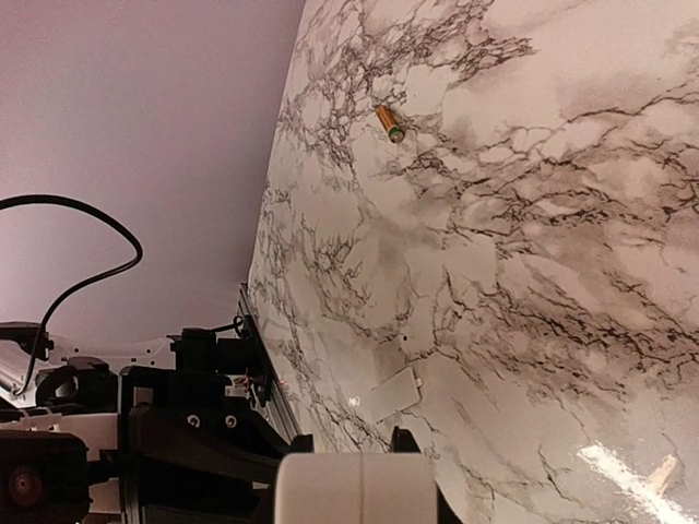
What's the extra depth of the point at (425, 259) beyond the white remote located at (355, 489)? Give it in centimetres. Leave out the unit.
16.9
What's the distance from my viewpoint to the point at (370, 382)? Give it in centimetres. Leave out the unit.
27.8
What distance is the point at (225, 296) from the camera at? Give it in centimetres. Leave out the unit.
77.9
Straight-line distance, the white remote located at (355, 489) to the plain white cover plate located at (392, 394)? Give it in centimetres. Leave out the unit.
19.2
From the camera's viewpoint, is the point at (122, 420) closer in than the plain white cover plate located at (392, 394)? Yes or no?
Yes
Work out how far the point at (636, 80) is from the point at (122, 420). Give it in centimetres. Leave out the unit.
26.7
